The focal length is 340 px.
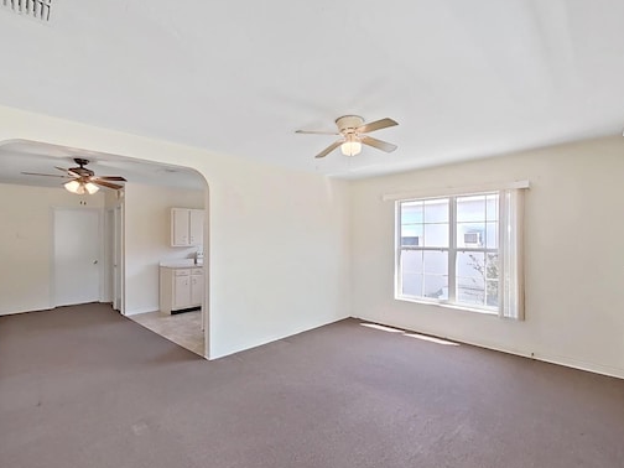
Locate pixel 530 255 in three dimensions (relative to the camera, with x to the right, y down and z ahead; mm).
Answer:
(2467, 246, 3750)

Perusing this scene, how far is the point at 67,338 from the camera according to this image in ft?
15.7

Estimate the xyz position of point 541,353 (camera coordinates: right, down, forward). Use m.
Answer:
(2.54, 1.32, 3.67)

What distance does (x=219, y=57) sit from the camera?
6.29 feet

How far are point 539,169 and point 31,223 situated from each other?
8192 mm

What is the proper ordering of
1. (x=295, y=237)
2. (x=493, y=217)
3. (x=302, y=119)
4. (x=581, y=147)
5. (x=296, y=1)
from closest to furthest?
(x=296, y=1) < (x=302, y=119) < (x=581, y=147) < (x=493, y=217) < (x=295, y=237)

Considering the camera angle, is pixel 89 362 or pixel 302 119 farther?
pixel 89 362

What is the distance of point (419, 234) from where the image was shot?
16.1 ft

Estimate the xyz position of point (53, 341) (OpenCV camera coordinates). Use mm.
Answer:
(-3402, 1420, 4669)

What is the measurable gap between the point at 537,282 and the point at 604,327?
2.28 ft

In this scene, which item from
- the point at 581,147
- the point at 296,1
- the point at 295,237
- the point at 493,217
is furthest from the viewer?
the point at 295,237

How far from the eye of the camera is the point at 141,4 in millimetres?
1496

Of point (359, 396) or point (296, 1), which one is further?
point (359, 396)

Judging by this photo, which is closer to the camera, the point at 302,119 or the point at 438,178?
the point at 302,119

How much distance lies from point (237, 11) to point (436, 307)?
416 cm

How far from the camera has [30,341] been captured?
4.66 meters

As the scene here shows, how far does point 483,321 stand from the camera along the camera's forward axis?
4.11m

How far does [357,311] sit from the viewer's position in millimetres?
5667

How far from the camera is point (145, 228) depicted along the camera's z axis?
6428 mm

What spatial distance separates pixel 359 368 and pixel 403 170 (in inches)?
108

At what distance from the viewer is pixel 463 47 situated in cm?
176

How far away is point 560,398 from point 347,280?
3.33 meters

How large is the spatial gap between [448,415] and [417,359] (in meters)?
1.15
